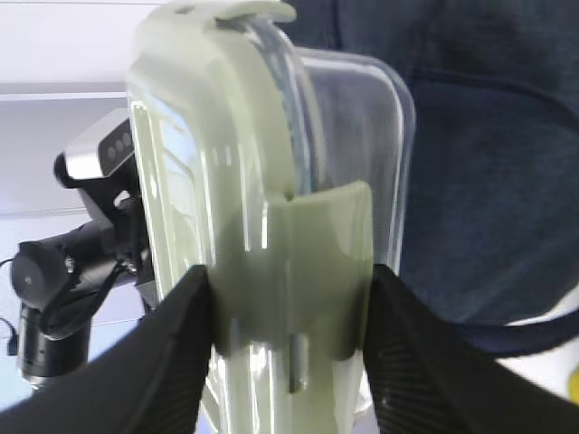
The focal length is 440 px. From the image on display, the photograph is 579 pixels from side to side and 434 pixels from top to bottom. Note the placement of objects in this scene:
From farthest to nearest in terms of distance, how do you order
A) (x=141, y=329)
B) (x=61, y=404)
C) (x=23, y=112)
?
(x=23, y=112), (x=141, y=329), (x=61, y=404)

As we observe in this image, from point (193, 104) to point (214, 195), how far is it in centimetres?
2.1

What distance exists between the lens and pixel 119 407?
0.199 ft

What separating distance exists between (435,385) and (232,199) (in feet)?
0.168

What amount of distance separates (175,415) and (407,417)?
0.137 feet

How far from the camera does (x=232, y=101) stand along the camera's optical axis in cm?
9.1

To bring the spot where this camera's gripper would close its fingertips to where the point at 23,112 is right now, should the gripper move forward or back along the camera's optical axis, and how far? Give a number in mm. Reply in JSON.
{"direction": "forward", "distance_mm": 653}

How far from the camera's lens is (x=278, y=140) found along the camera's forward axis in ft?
0.291

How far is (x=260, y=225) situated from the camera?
90mm

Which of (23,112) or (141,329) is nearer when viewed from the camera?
(141,329)

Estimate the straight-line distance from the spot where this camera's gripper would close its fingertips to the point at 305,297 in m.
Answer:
0.029

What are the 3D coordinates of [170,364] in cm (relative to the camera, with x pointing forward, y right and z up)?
(7.6, -2.1, -2.8)

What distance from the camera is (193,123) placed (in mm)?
96

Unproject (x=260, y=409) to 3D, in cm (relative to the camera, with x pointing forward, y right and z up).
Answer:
(10.8, -0.8, -5.1)

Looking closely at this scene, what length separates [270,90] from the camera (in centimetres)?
9.0

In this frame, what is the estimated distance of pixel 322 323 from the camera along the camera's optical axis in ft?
0.315

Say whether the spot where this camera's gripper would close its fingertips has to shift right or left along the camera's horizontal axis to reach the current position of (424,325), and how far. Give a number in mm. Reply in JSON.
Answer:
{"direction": "right", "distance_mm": 27}

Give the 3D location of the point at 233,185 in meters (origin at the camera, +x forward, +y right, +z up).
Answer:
(0.092, -0.012, 0.003)

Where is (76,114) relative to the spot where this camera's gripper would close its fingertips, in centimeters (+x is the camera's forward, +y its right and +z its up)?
(67.1, -38.0, 17.8)

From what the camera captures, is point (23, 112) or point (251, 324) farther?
point (23, 112)

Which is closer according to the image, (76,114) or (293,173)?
(293,173)

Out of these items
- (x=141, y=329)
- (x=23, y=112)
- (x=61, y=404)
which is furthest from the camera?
(x=23, y=112)

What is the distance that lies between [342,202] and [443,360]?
0.033 m

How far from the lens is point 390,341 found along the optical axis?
0.302 feet

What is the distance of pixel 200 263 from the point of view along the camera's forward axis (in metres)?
0.121
